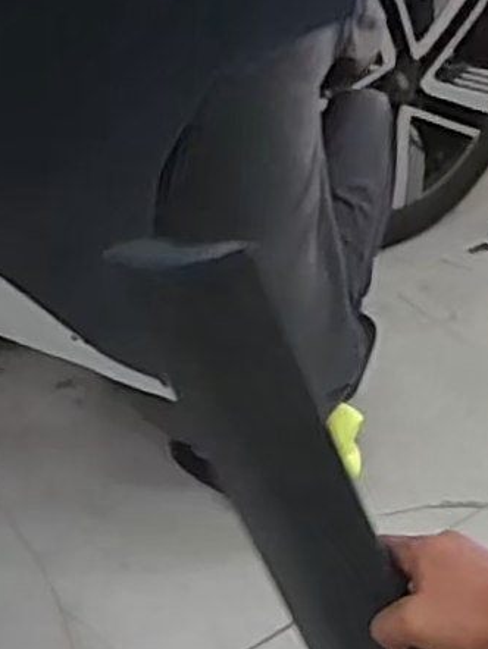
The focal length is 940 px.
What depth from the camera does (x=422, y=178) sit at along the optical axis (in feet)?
7.11

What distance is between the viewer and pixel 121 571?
1413mm

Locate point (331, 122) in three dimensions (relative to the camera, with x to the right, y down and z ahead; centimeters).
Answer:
(13.6, -29.6, 149.4)

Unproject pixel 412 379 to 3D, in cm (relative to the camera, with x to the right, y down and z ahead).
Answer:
(33.6, 10.9, 186.1)

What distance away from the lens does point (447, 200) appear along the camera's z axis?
224.9cm

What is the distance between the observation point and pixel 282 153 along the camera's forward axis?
4.220ft

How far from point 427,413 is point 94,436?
2.100 feet

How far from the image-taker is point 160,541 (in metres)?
1.43

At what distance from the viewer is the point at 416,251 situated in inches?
85.34

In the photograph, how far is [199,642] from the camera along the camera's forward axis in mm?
1299

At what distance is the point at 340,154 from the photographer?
1.49 metres

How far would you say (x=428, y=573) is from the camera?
21.29 inches

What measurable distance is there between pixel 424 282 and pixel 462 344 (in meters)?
0.19

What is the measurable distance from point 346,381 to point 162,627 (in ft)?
1.49

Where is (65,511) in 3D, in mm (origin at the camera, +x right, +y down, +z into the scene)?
(-335, 353, 1763)
